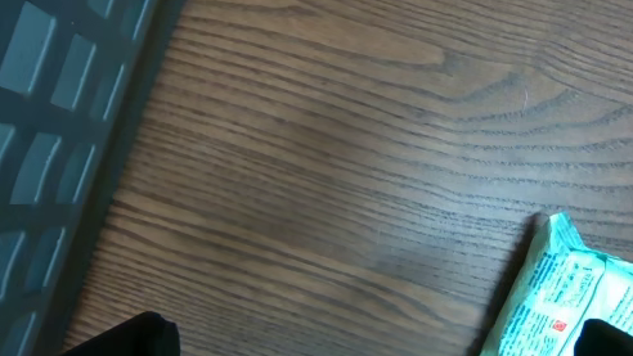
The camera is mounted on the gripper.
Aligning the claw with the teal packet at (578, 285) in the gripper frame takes 92 mm to the right and 46 mm down.
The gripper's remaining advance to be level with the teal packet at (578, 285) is 76 mm.
